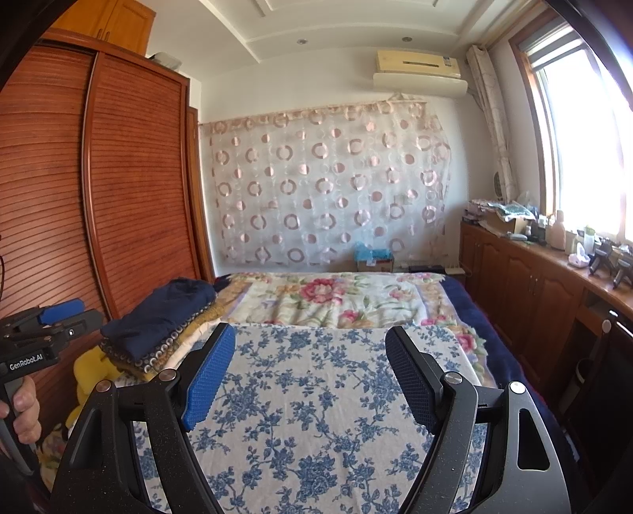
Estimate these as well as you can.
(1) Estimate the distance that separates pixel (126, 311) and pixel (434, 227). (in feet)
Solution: approximately 7.5 ft
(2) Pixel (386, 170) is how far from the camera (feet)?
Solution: approximately 6.3 ft
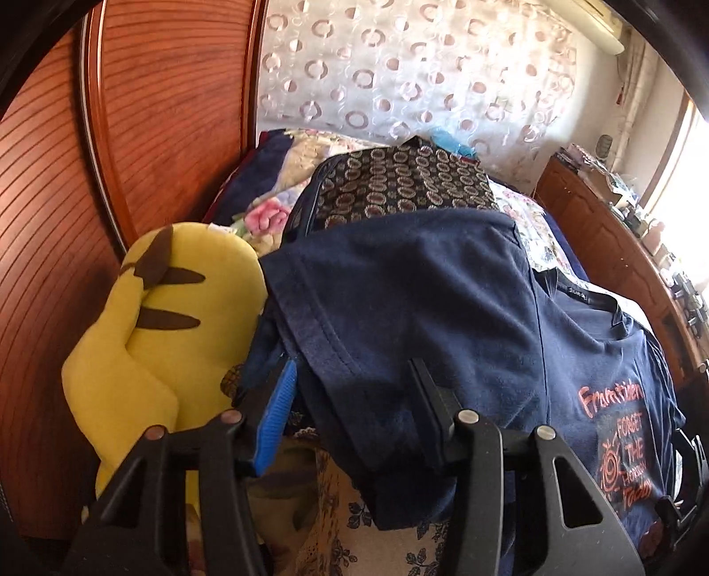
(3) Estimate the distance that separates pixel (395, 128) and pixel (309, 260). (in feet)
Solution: approximately 6.2 ft
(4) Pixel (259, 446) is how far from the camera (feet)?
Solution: approximately 0.2 ft
